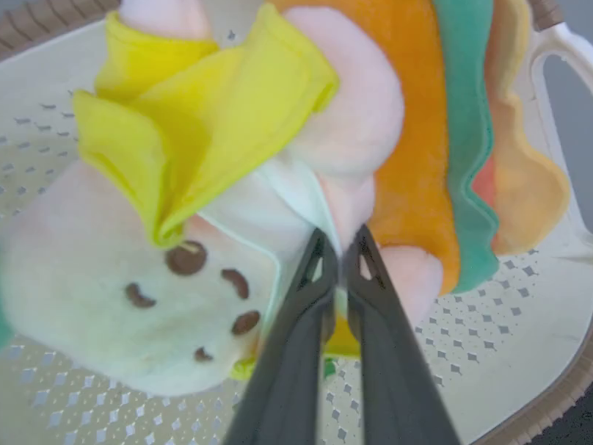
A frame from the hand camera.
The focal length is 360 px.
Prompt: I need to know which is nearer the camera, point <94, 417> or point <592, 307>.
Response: Point <592, 307>

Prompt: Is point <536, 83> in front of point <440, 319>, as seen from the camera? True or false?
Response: True

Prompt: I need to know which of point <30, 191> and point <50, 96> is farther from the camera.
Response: Point <30, 191>

